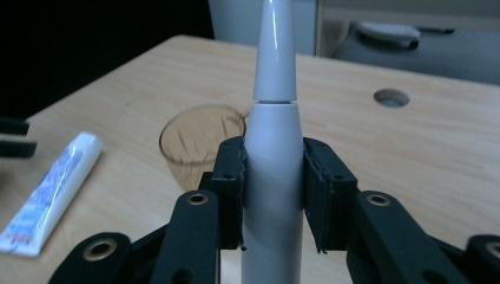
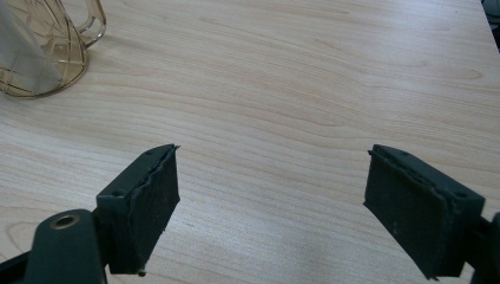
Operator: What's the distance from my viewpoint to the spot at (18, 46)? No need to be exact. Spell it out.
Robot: seventeen centimetres
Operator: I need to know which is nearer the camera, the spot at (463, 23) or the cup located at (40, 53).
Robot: the cup located at (40, 53)
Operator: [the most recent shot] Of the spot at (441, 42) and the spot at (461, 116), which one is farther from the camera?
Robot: the spot at (441, 42)
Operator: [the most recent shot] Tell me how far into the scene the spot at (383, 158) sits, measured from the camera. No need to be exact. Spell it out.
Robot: eight centimetres
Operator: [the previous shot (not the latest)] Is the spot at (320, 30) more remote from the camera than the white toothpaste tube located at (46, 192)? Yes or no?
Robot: yes
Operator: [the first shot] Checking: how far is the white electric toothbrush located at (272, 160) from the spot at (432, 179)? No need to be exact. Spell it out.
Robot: twenty-seven centimetres
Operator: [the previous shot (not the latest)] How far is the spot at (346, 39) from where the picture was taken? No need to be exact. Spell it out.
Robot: one hundred seventy-seven centimetres
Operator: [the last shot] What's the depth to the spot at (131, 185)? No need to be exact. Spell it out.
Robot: seven centimetres
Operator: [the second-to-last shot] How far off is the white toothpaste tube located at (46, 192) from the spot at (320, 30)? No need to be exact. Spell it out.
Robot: one hundred forty-two centimetres
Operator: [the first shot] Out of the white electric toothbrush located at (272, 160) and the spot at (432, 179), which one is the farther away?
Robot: the spot at (432, 179)
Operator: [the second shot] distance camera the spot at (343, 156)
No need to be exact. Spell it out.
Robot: seventeen centimetres
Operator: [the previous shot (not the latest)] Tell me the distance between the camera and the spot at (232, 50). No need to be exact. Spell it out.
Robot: fifty-eight centimetres
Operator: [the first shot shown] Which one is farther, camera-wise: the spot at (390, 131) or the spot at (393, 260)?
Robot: the spot at (390, 131)
